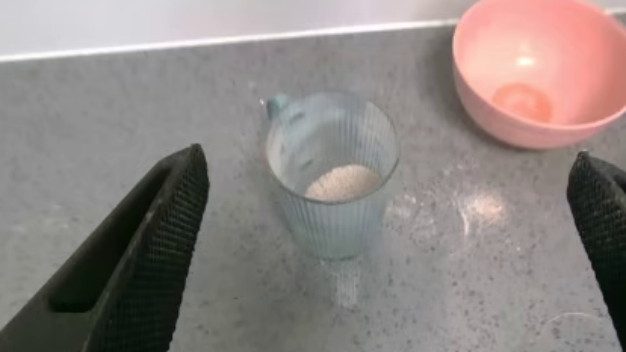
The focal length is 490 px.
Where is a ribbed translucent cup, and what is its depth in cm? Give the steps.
Position in the image: (331, 132)
Opposite edges: (332, 92), (332, 257)
Apparent span = 257 − 92 = 165 px
Real span ≈ 12.0 cm
Distance = focal length × real span / apparent span = 490 × 12.0 / 165 = 35.6 cm
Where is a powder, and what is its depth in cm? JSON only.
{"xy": [351, 180], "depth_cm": 38.3}
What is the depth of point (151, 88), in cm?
46.0
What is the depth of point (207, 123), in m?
0.440
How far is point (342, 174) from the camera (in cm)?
38.4
